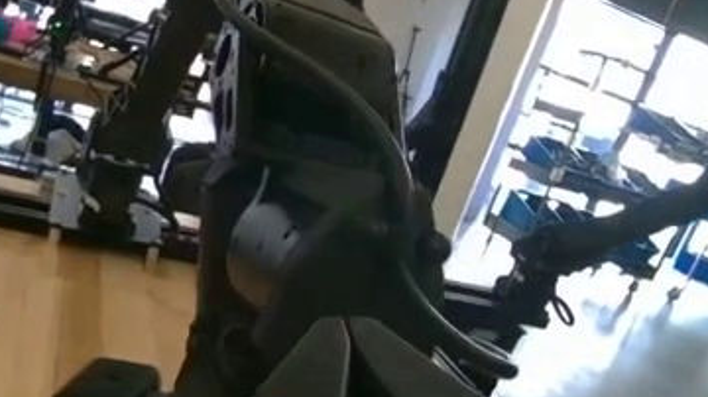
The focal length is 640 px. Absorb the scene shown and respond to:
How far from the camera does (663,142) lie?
5.137m

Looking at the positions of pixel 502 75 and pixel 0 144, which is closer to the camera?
pixel 0 144

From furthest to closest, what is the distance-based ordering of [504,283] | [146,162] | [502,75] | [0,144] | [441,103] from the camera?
[502,75], [0,144], [504,283], [441,103], [146,162]

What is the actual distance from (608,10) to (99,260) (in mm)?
4961

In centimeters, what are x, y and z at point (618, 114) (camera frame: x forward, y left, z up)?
(505.7, -197.6, 62.0)

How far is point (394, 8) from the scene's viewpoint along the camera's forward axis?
14.069 ft

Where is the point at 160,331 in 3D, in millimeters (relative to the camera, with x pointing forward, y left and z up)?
(549, 173, -118)

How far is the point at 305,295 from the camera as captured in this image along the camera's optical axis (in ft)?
0.705

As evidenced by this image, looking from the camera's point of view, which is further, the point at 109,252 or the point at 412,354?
the point at 109,252

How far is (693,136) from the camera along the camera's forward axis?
5.186m

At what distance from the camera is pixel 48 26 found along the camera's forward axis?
1883 millimetres

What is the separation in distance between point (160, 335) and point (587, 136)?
16.124 feet

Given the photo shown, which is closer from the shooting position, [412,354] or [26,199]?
[412,354]

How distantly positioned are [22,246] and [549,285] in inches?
27.33

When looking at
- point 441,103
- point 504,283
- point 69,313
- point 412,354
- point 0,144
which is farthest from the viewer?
point 0,144

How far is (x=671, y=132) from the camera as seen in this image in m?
5.129

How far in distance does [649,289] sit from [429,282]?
577.6cm

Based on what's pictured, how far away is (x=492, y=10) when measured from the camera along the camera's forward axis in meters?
0.776

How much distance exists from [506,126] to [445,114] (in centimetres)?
419.3

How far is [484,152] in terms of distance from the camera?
190.74 inches

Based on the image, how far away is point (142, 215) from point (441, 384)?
674 millimetres

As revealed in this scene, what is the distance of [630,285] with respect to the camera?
17.585ft

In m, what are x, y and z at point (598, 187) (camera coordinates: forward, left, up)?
(4.908, -1.791, 0.070)
